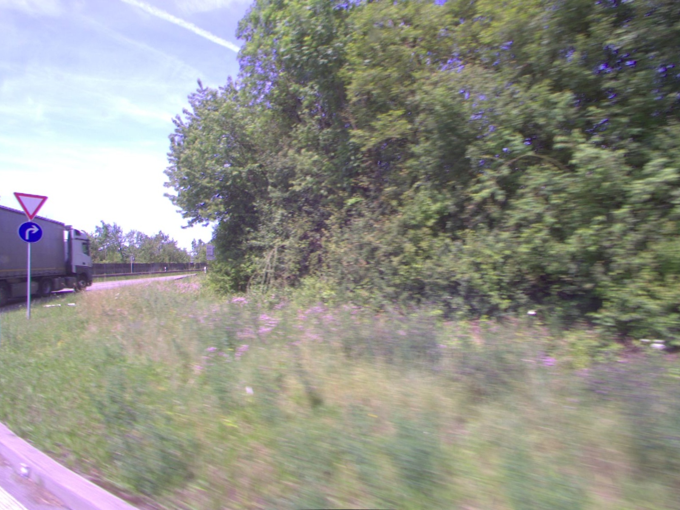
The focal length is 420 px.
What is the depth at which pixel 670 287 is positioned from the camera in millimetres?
6911

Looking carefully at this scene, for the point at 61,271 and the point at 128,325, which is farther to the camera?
the point at 61,271

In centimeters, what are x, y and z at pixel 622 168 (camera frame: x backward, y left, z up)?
(-760, -518, 152)

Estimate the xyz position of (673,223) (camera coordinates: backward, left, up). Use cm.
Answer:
(-671, -541, 49)

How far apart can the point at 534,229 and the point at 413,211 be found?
272cm

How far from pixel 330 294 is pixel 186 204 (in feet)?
26.5

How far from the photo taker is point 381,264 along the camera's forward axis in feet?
37.5

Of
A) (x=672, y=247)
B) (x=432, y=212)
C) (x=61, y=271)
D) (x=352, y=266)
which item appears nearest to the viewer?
(x=672, y=247)

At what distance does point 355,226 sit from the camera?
12.6 m

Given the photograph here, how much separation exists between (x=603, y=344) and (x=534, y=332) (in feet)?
4.71

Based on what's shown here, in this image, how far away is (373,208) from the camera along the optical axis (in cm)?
1275

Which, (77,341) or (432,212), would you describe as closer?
(77,341)

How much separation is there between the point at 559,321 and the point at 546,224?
1776mm

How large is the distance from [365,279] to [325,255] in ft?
10.0

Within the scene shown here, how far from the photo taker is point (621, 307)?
21.9 ft

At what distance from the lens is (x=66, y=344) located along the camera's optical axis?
23.5 feet

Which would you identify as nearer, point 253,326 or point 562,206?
point 253,326

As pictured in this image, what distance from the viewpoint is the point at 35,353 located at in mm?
6554

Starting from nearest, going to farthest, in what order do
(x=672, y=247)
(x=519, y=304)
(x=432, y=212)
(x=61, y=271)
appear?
(x=672, y=247), (x=519, y=304), (x=432, y=212), (x=61, y=271)

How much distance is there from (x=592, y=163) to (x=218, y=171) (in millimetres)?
14286

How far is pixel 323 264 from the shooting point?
15299 mm

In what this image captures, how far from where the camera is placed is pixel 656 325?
20.3 feet

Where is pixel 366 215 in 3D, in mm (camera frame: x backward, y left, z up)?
(-13116, -822, 1202)
